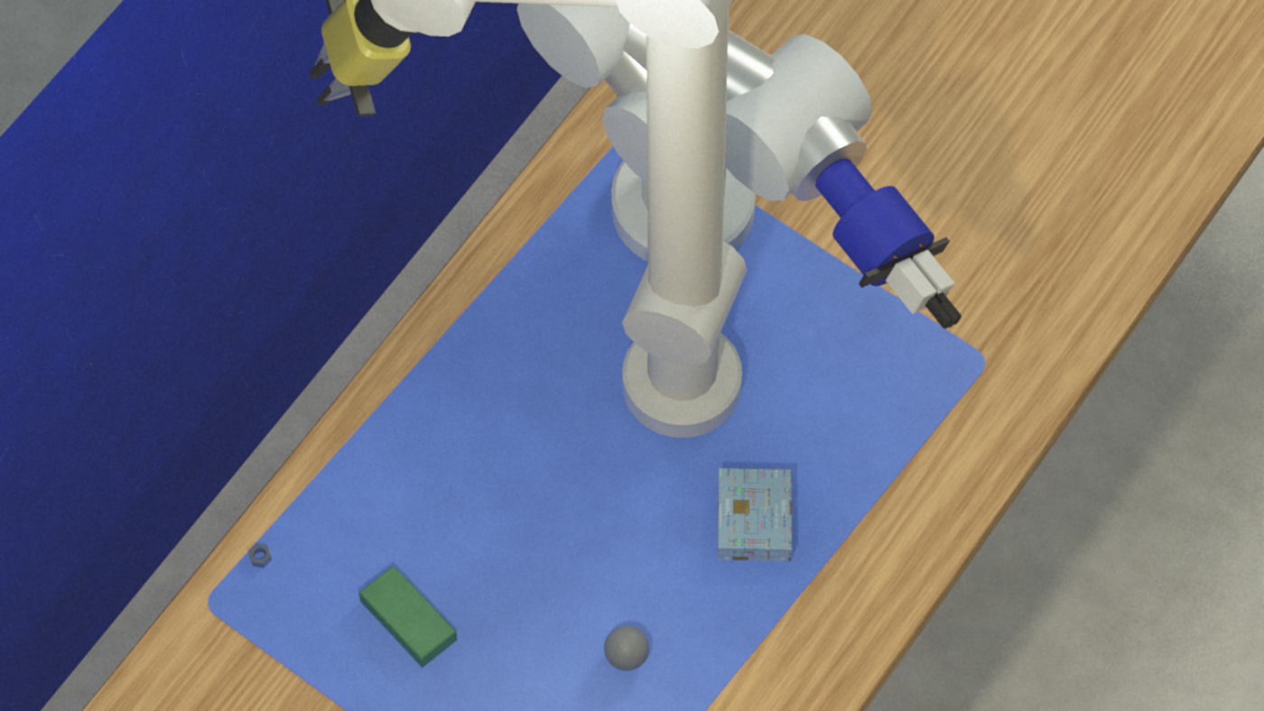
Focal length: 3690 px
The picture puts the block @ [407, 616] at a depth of 348 cm.
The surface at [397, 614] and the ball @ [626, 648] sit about 22 cm from each other.
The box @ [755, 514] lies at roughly 353 cm from the camera.
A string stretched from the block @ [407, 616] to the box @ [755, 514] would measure 35 cm.
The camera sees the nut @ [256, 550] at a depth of 353 cm.
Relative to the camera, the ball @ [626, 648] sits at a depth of 345 cm.
